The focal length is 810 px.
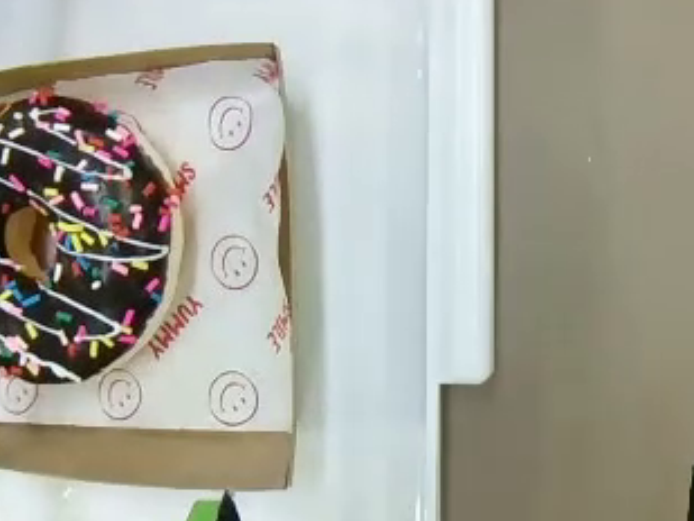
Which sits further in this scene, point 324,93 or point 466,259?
point 324,93

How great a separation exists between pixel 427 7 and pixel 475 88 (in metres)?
0.039

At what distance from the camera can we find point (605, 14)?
23.9 centimetres

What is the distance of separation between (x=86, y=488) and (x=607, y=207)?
207 mm

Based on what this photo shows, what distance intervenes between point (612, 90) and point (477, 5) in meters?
0.052

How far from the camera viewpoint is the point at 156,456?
0.256 metres

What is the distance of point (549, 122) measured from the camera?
0.244 m

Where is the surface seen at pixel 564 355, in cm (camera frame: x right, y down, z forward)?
(6.7, 3.0, 24.3)

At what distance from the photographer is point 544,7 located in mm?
244

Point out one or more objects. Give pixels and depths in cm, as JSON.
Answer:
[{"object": "chocolate sprinkle donut", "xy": [52, 236], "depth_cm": 24.6}]

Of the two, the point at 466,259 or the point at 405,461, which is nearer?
the point at 466,259

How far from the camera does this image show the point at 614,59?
23.9cm

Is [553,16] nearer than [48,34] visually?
Yes

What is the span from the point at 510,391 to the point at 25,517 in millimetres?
191

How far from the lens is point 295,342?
0.254 metres

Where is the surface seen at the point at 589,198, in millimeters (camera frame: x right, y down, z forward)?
(74, -19, 241)

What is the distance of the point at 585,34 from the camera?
0.790 ft

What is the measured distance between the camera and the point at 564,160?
243mm
